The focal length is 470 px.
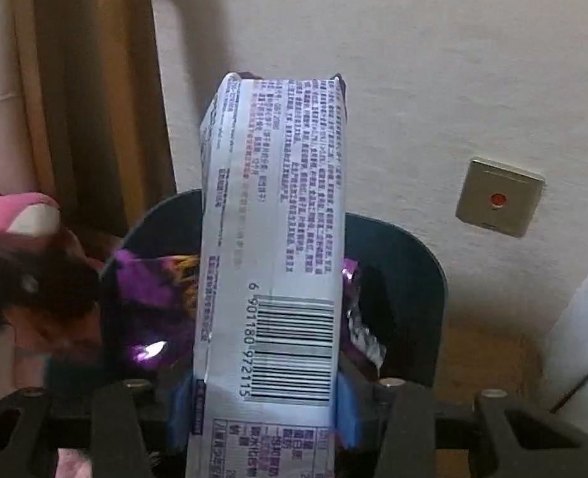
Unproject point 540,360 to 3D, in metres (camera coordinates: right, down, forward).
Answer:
(0.337, 0.160, 0.562)

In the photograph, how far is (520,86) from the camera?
1.232ft

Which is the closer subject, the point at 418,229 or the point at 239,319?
the point at 239,319

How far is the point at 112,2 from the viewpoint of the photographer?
1.200 feet

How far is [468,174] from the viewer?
457mm

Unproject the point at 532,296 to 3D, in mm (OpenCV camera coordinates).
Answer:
(298, 68, 530)

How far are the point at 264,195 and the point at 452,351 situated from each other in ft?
1.64

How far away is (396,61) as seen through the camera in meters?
0.41

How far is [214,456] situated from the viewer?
11.2cm

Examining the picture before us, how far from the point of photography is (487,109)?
404 mm

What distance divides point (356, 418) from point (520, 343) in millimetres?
562

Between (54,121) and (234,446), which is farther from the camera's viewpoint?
(54,121)

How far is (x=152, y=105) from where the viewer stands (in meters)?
0.44

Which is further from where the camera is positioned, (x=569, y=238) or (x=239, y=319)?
(x=569, y=238)

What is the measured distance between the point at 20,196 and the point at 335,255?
52.7 cm

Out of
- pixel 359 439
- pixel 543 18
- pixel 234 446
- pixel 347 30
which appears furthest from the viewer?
pixel 347 30

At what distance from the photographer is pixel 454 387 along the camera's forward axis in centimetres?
52.3

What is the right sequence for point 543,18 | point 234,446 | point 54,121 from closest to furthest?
point 234,446 → point 543,18 → point 54,121

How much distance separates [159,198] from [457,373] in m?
0.41

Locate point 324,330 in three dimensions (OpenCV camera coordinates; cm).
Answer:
(0.8, 2.3, 11.8)

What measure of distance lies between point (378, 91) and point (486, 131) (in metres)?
0.11

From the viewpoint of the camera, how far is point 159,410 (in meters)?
0.09

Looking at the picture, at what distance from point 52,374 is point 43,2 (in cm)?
38.9
